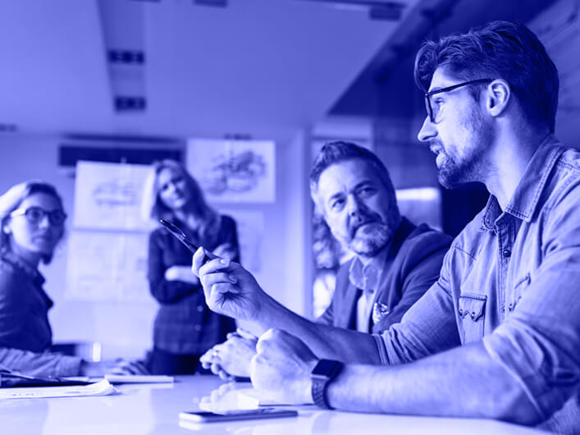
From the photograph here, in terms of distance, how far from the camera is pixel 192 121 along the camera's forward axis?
12.8 feet

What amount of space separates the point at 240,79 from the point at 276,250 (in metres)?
1.01

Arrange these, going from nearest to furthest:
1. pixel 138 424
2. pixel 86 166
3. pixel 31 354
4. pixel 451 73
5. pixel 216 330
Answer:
1. pixel 138 424
2. pixel 451 73
3. pixel 31 354
4. pixel 216 330
5. pixel 86 166

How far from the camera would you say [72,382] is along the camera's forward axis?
143 cm

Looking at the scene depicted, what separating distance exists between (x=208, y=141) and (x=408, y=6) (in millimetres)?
1387

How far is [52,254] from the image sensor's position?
2.73 meters

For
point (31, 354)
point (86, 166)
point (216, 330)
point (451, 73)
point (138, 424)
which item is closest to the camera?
point (138, 424)

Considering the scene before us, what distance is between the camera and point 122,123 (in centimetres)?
390

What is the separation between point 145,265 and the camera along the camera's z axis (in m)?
3.65

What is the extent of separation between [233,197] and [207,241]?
1.72 feet

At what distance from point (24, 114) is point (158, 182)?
2.90 ft

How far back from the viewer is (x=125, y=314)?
3.55m

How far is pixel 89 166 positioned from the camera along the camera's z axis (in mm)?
3762

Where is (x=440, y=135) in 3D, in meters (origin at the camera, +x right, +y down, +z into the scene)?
(0.31, -0.17, 1.33)

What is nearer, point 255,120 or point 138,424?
point 138,424

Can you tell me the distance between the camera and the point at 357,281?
7.04 feet

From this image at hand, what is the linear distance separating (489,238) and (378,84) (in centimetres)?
300

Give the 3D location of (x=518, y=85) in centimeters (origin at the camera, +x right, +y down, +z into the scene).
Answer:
(44, -25, 125)

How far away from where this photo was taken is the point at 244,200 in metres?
3.78

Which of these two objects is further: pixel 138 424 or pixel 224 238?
pixel 224 238

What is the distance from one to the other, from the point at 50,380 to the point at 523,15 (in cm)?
318

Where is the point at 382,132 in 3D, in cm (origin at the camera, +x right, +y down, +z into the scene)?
(60, -55, 421)
